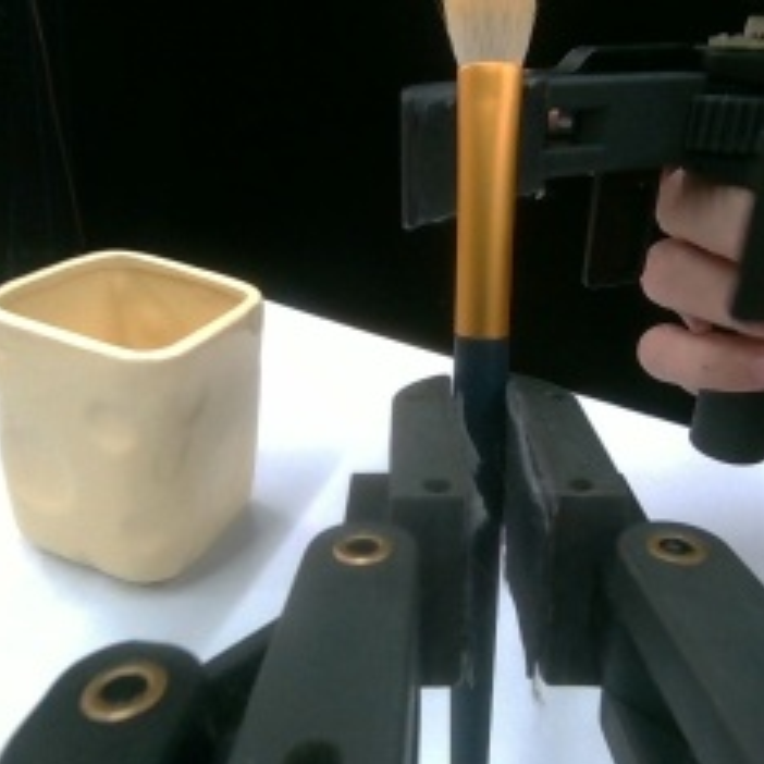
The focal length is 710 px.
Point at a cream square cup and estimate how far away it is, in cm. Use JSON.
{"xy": [145, 328], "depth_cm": 31.9}
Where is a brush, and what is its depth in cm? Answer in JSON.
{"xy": [484, 249], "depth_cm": 8.6}
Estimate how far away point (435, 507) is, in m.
0.067
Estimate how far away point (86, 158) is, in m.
1.235
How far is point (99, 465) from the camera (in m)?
0.253
